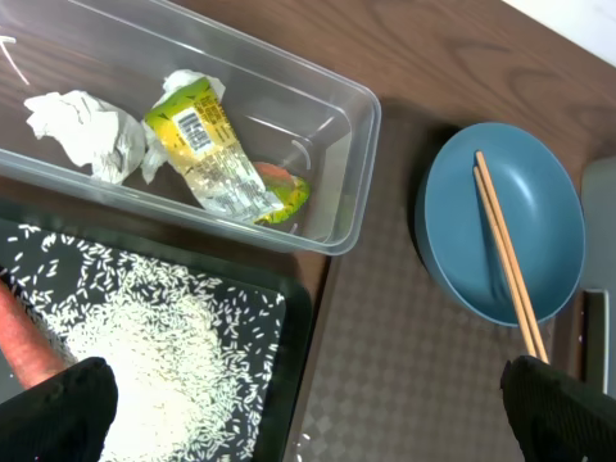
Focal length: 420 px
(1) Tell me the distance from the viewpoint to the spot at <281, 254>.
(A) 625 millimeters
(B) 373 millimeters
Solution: (B) 373 millimeters
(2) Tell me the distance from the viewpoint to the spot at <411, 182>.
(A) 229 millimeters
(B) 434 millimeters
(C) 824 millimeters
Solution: (B) 434 millimeters
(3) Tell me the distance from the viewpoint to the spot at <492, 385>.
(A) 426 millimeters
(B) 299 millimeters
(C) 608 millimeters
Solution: (A) 426 millimeters
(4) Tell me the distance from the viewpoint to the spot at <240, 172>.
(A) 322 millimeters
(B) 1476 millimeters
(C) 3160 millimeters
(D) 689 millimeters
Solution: (A) 322 millimeters
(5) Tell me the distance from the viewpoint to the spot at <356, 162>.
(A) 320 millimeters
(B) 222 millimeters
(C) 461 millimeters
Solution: (A) 320 millimeters
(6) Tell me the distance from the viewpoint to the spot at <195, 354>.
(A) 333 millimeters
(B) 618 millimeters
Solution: (A) 333 millimeters
